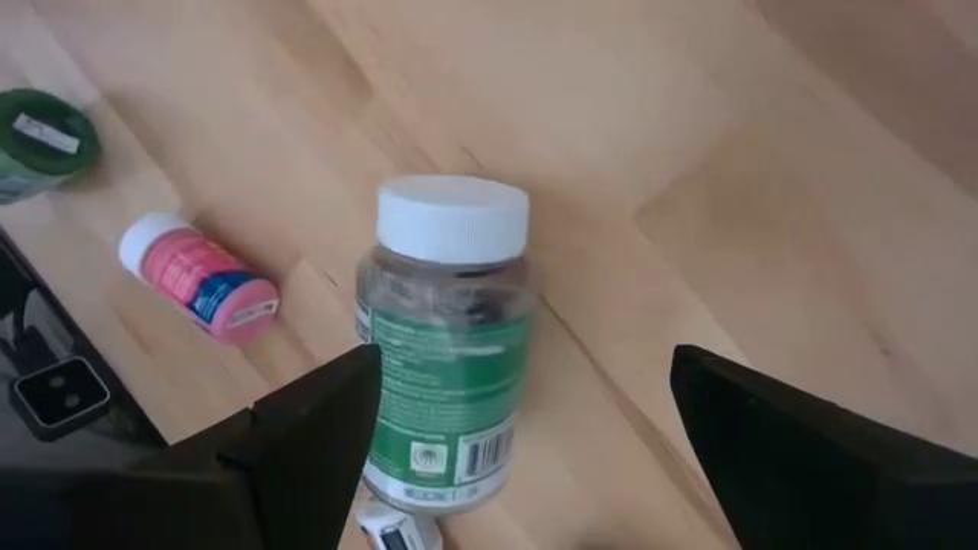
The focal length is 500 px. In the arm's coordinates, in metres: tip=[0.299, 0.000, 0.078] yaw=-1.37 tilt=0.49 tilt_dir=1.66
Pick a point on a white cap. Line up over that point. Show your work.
White cap: at (453, 219)
Spot straight below the gripper: (624, 266)
Offset right in the image ≈ -0.037 m
Offset up in the image ≈ 0.023 m
Image right, in the arm's axes = (cos(yaw), sin(yaw)) = (cos(-1.37), sin(-1.37)) = (0.199, -0.980)
Image up, in the arm's axes = (-sin(yaw), cos(yaw)) = (0.980, 0.199)
Move = offset right × image right + offset up × image up = -0.037 × (0.199, -0.980) + 0.023 × (0.980, 0.199) = (0.015, 0.041) m
Target = tip + move = (0.299, 0.000) + (0.015, 0.041) = (0.314, 0.041) m
Length of the move = √(0.015² + 0.041²) = 0.044 m
Already lined up (within 0.02 m)? 0.044 ≥ 0.02, so no
